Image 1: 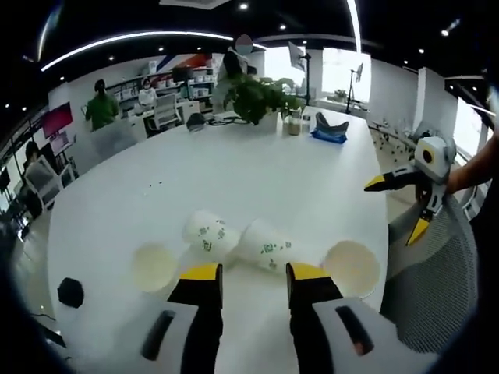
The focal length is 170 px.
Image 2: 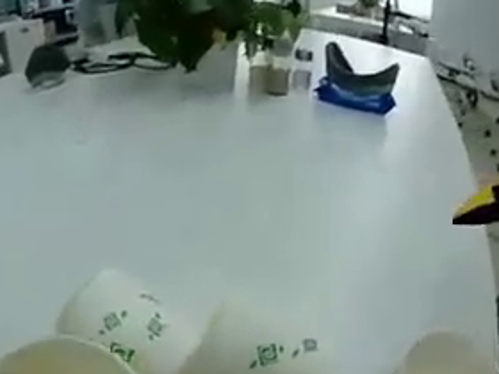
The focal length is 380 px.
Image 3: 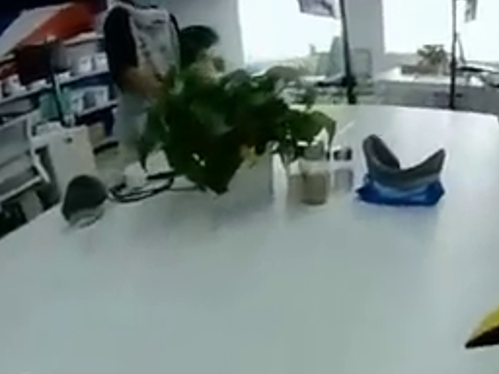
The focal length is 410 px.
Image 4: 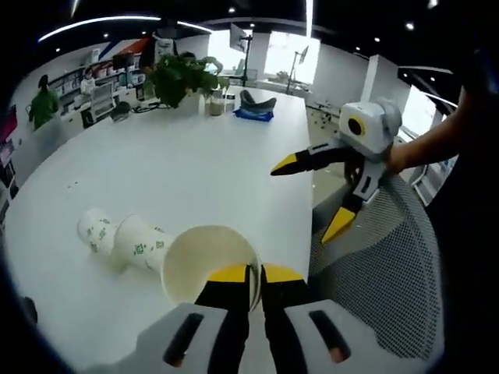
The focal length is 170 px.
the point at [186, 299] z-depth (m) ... 0.1
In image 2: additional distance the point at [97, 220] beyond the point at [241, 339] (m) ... 0.2
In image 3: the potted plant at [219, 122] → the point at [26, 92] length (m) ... 5.2
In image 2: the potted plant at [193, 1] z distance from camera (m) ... 0.6
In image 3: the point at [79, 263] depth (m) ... 0.8
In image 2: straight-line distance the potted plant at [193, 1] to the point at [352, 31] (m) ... 3.0
